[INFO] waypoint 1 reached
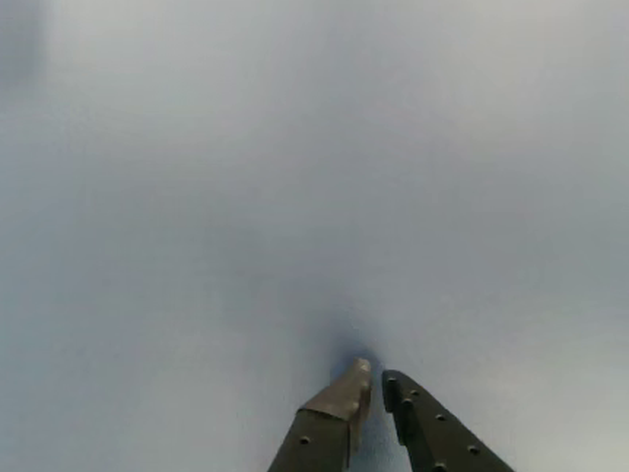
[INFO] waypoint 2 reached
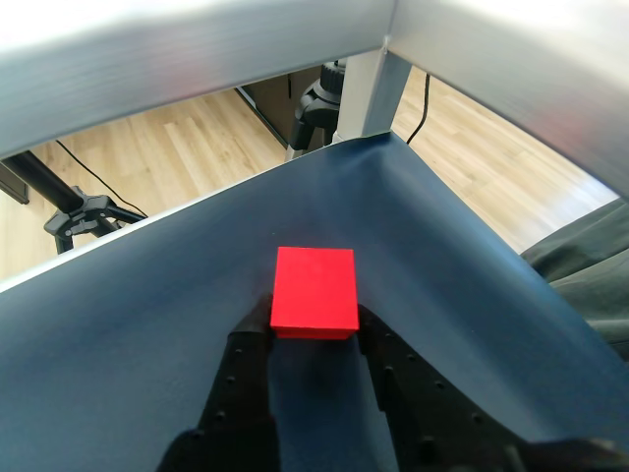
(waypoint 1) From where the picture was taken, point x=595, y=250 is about 13 cm away.
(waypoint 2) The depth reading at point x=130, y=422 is 10 cm.
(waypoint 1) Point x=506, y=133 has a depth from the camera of 14 cm.
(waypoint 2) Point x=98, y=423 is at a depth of 10 cm.
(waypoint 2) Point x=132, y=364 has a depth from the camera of 12 cm.
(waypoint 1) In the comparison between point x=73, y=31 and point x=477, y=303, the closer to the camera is point x=477, y=303.
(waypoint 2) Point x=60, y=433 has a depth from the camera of 10 cm.
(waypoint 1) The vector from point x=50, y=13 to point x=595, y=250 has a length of 24 cm.
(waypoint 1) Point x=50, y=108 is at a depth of 15 cm.
